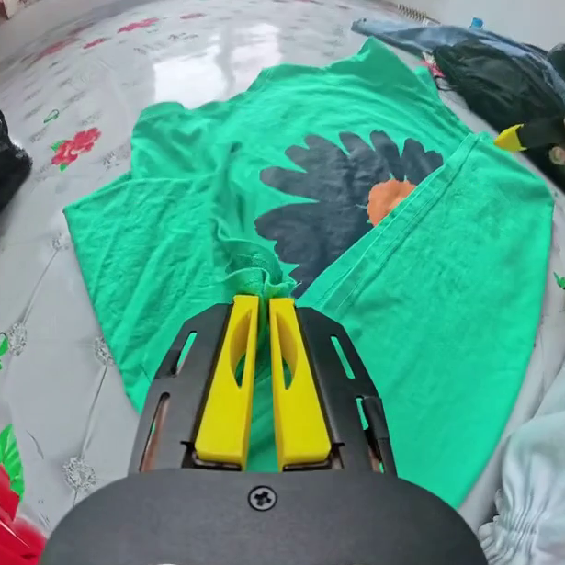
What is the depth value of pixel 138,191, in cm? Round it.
20 centimetres.

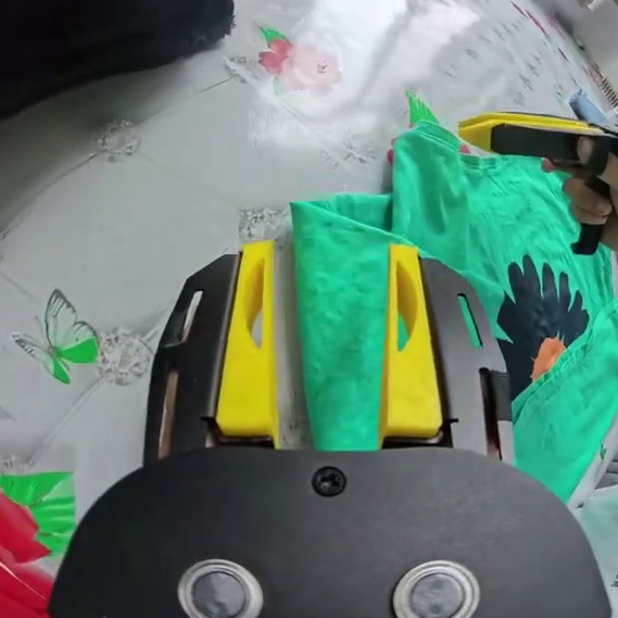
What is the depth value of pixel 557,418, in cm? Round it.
25 centimetres.

